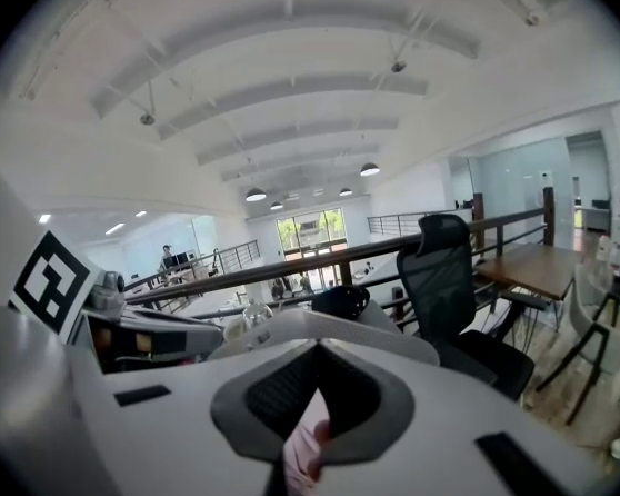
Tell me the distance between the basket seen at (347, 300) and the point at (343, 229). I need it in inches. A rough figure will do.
around 250 inches

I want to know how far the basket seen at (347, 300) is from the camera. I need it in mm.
around 743 millimeters

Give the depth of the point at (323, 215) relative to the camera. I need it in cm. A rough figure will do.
around 680 centimeters

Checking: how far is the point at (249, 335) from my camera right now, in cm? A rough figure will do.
around 36 centimeters

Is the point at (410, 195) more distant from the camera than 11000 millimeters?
no

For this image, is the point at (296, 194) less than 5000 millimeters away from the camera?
no

